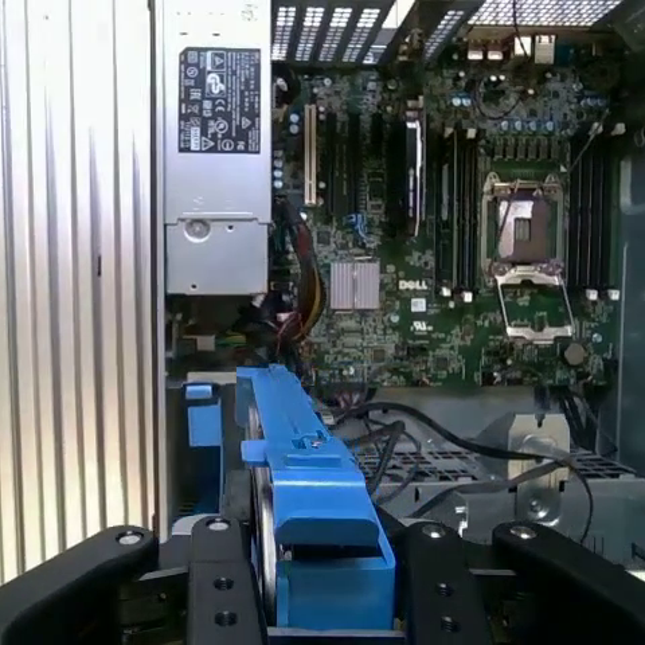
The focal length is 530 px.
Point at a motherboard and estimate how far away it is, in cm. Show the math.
Position in the image: (452, 188)
Endpoints: (446, 65), (448, 383)
Size in pixels = sqrt((448 - 446)^2 + (383 - 65)^2) = 318 px
Physical size ≈ 29.0 cm
Distance = focal length * physical size / size in pixels = 530 * 29.0 / 318 = 48.3 cm
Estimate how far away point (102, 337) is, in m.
0.507
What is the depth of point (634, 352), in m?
0.475
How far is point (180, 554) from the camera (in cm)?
10.8
